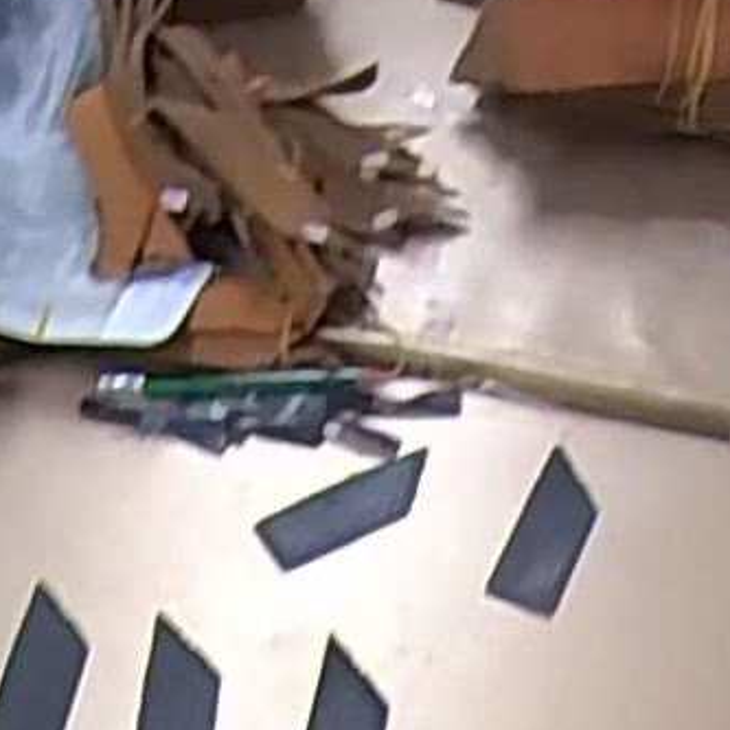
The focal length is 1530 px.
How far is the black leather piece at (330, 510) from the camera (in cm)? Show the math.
Opposite edges: (258, 539), (426, 458)
Physical span ≈ 6.1 cm
Span in the image = sqrt((426 - 258)^2 + (539 - 458)^2) = 187 px
Depth = focal length * physical span / span in the image = 1530 * 6.1 / 187 = 49.9 cm
